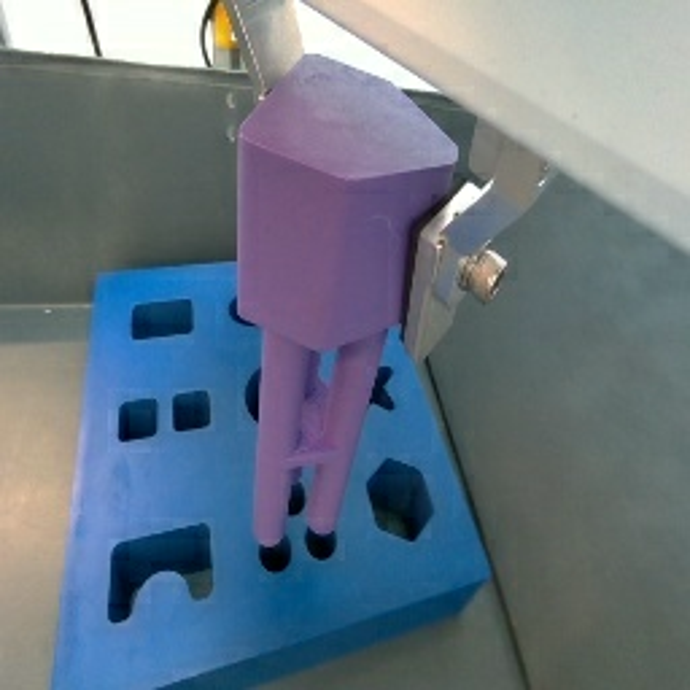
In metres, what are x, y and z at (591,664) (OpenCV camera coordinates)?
(0.148, 0.140, 0.242)

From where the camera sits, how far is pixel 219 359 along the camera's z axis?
301mm

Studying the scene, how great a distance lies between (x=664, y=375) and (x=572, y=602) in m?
0.123

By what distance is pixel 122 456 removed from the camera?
0.824 feet

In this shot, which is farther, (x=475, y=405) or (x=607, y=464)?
(x=475, y=405)

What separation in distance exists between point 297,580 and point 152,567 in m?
0.087

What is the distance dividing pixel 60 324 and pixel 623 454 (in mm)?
436

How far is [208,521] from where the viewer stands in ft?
0.782

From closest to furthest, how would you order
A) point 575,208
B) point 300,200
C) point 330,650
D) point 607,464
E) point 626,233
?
point 300,200 < point 330,650 < point 607,464 < point 626,233 < point 575,208

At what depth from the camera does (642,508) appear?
0.251 meters

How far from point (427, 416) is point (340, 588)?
11.4 cm

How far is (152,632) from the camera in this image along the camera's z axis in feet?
0.674

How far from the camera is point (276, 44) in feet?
0.437

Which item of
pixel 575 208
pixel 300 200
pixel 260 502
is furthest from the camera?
pixel 575 208

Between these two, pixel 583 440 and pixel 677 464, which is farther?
pixel 583 440

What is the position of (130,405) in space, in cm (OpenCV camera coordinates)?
(-13.5, 3.0, 27.3)

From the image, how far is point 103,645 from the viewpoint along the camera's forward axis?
199mm

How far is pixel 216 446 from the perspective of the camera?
0.866 ft

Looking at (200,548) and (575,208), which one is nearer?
(200,548)

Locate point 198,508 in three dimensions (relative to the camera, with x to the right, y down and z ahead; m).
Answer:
(-0.080, 0.071, 0.241)

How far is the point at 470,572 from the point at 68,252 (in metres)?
0.363

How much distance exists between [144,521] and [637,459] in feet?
0.976

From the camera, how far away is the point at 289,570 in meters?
0.231
